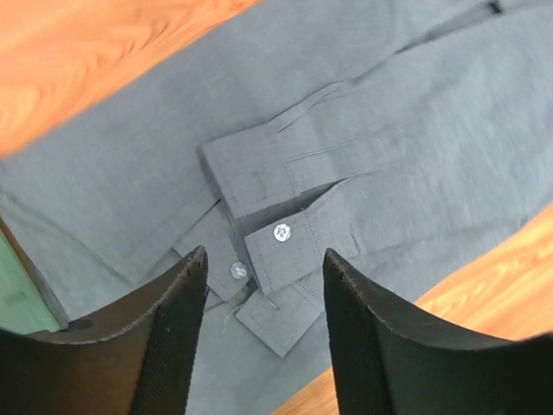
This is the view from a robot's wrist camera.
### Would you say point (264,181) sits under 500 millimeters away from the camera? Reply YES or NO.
YES

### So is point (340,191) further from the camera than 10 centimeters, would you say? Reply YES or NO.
YES

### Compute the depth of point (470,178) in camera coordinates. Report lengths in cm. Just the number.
29.6

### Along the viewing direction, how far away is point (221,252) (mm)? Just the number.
275

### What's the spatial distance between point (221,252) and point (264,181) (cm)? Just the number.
6.1

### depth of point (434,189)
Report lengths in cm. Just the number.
29.7

